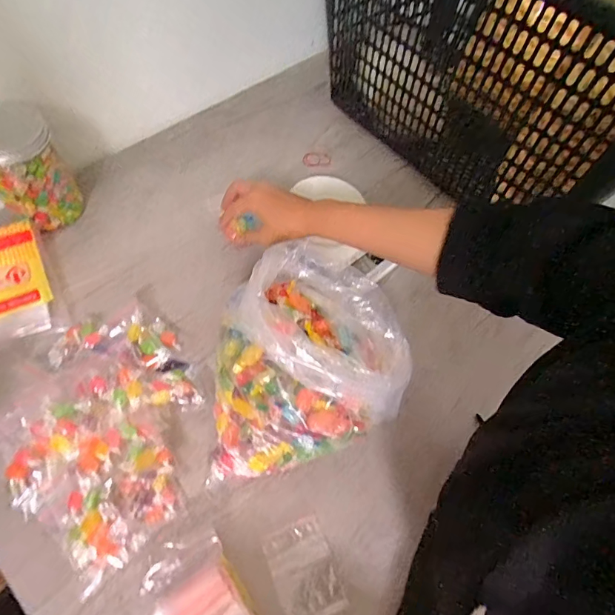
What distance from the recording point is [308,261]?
453mm

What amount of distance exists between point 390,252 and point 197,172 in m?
0.376

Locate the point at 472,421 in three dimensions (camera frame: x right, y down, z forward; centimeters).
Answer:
(19.5, 13.4, 48.6)

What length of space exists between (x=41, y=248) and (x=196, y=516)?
1.223 feet

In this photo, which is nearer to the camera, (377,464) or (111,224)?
(377,464)

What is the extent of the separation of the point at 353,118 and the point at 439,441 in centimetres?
54.1

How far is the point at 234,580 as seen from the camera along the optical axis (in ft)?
1.228

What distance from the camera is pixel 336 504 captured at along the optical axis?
1.389ft

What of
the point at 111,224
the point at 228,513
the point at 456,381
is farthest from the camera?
the point at 111,224

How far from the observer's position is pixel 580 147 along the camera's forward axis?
44.7cm

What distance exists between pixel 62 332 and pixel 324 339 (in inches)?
11.97

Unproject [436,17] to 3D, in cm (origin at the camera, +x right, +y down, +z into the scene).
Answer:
(14.3, -32.3, 45.8)

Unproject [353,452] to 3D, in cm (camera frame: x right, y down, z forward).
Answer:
(4.9, 15.7, 44.6)

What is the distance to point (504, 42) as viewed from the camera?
1.411 feet

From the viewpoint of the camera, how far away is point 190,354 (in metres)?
0.485

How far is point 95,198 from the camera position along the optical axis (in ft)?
1.902

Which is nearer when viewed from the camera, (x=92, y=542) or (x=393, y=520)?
(x=92, y=542)

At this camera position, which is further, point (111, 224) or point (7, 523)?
point (111, 224)

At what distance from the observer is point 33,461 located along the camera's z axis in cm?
38.7

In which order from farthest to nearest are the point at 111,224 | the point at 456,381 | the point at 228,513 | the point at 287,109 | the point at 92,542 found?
the point at 287,109
the point at 111,224
the point at 456,381
the point at 228,513
the point at 92,542

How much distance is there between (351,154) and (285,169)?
112 mm

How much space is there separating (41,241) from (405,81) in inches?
20.40

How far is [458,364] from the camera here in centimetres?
52.1
